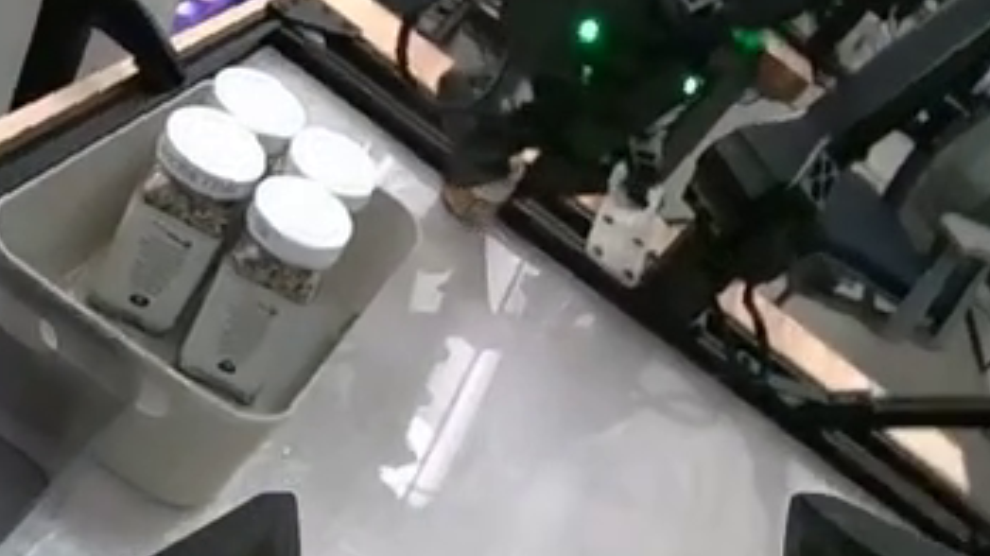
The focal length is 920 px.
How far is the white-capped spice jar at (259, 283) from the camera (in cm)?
41.8
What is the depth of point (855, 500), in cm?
71.8
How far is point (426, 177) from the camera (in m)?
0.68
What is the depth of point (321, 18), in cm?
71.5
